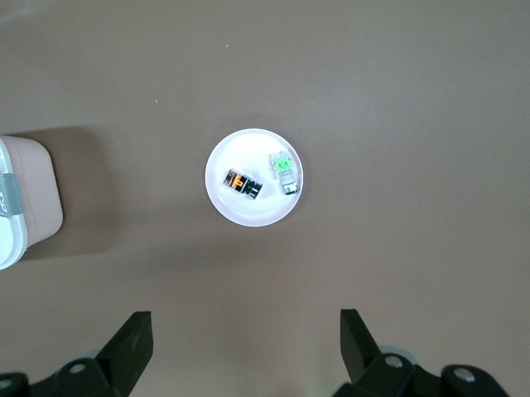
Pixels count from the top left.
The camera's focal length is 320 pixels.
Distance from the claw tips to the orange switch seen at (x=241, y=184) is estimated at 0.431 m.
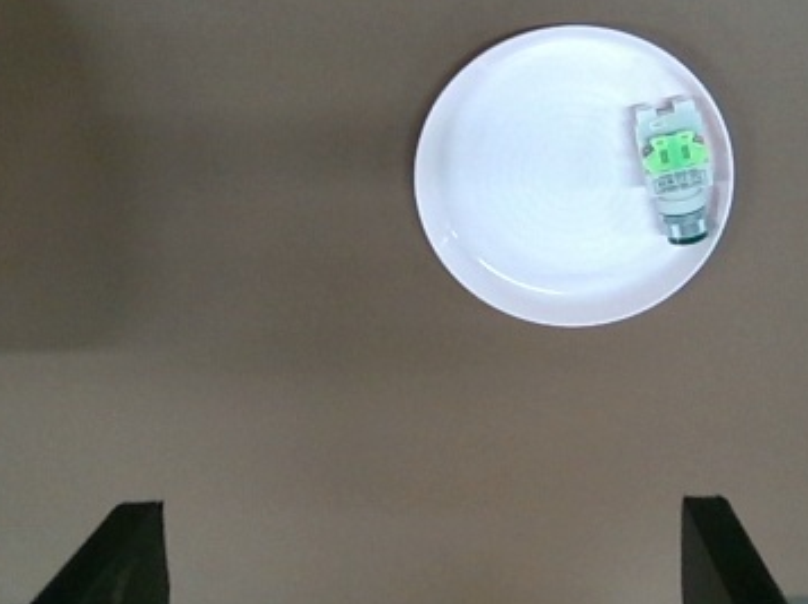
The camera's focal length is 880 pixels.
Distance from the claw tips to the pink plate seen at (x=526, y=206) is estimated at 0.374 m.
